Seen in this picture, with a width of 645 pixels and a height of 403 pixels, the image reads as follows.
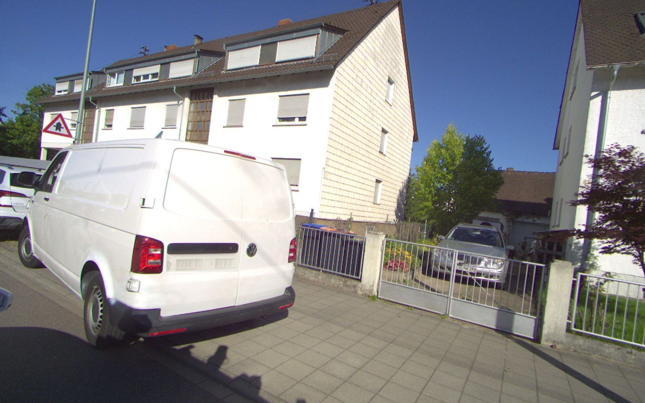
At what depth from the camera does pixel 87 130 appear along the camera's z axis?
24205mm

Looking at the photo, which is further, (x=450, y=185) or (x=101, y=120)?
(x=101, y=120)

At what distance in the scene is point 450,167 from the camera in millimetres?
18183

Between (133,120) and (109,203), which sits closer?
(109,203)

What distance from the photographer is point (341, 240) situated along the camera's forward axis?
20.9ft

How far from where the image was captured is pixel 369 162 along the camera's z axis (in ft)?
56.5

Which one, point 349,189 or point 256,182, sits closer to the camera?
point 256,182

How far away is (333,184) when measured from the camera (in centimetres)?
1425

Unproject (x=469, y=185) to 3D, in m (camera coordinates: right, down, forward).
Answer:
(8.09, -1.34, 18.45)

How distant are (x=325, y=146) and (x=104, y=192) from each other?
35.6ft

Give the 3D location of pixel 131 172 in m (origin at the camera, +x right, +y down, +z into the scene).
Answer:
(-1.72, -0.33, 2.97)

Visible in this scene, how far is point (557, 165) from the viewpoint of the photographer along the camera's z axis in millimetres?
16556

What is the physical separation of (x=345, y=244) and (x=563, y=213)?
1044cm

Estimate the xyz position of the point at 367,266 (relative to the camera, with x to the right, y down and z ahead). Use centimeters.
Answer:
(78, 97, 598)

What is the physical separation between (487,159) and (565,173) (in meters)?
4.70

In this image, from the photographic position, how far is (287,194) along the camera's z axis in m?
3.72

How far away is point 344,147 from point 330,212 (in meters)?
2.85

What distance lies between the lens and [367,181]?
17207 millimetres

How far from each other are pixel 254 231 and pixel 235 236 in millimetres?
211

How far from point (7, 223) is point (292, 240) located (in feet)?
21.1

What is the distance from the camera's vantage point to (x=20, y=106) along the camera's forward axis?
123ft

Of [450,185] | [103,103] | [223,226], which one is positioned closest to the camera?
[223,226]

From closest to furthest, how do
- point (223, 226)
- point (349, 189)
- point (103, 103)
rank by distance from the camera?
point (223, 226) < point (349, 189) < point (103, 103)
